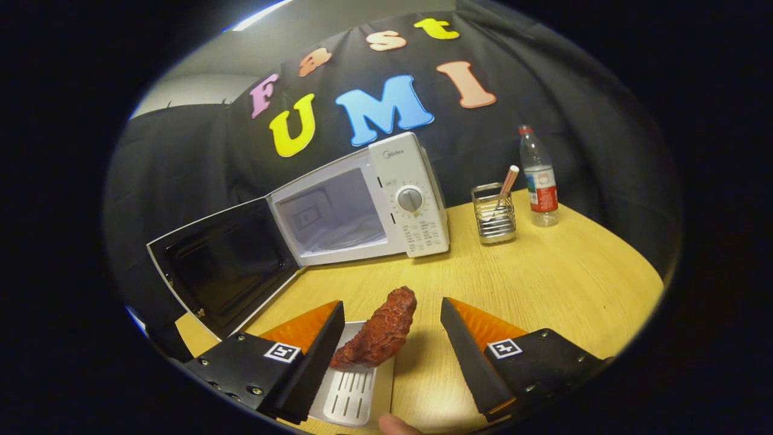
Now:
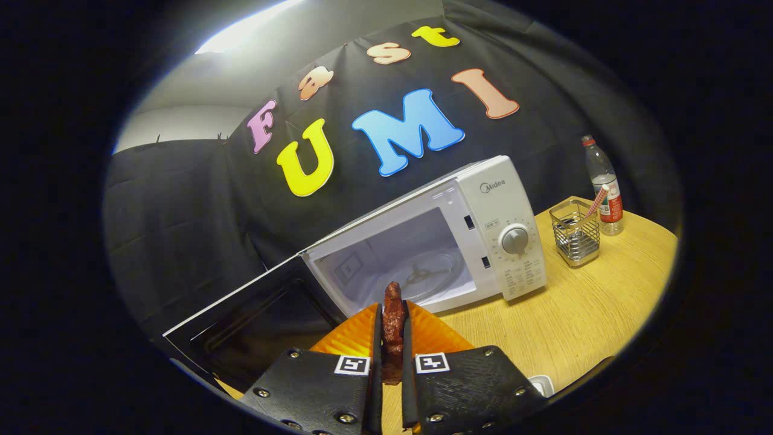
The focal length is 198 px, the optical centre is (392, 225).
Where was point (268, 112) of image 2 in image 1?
[270, 84]
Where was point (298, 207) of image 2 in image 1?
[280, 166]
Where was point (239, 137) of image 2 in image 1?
[241, 103]
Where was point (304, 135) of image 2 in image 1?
[295, 106]
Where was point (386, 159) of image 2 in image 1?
[359, 132]
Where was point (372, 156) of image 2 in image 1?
[348, 128]
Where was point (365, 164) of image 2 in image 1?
[340, 134]
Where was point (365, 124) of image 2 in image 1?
[347, 101]
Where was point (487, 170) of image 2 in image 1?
[393, 141]
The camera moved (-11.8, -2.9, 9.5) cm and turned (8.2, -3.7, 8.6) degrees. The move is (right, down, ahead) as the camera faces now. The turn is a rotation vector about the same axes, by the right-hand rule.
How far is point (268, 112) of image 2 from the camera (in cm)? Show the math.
In image 1: (270, 84)
Lens distortion: too large to triangulate
Depth ≈ 77.1 cm
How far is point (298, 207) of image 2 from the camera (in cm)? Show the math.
In image 1: (280, 166)
Lens distortion: too large to triangulate
Depth ≈ 78.8 cm
